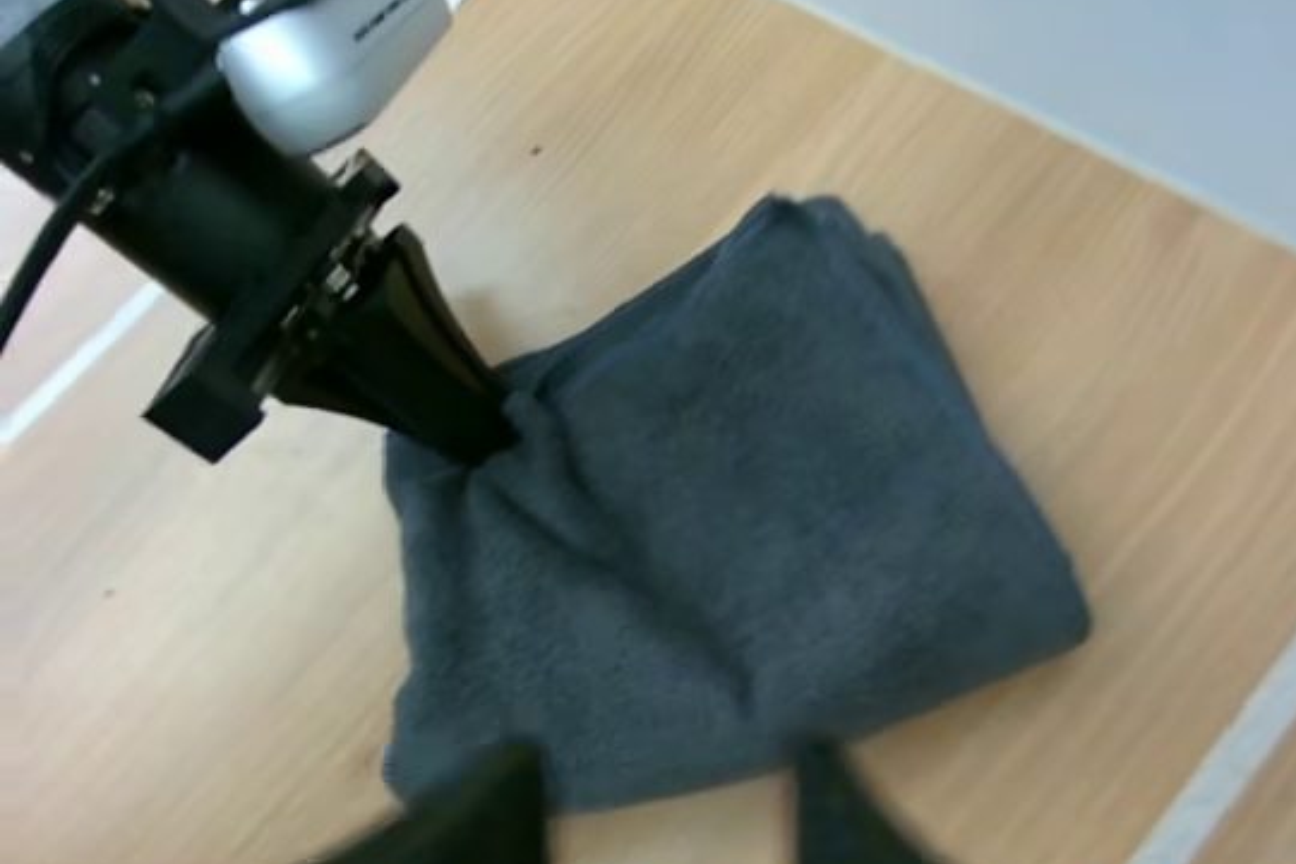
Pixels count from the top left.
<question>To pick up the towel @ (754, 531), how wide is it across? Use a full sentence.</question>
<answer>The real width of the towel @ (754, 531) is roughly 20.8 centimeters.</answer>
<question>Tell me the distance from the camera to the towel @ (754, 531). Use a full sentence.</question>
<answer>Measured from the camera, the towel @ (754, 531) is 29.3 centimeters away.</answer>
